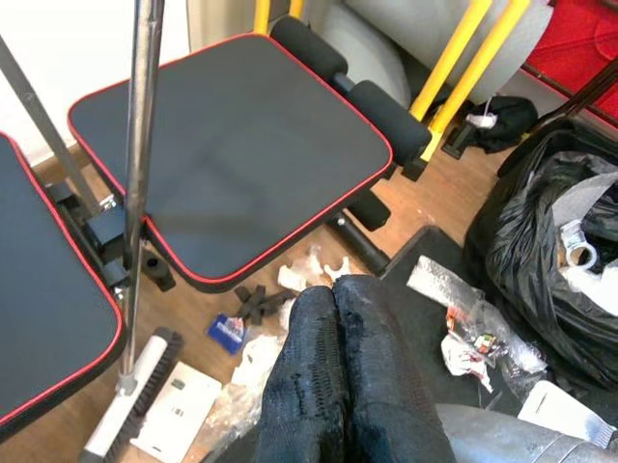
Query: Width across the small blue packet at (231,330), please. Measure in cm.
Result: 7
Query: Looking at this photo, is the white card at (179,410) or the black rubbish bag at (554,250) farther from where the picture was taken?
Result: black rubbish bag
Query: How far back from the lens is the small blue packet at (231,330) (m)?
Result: 0.72
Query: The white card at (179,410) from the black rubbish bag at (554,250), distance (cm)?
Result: 75
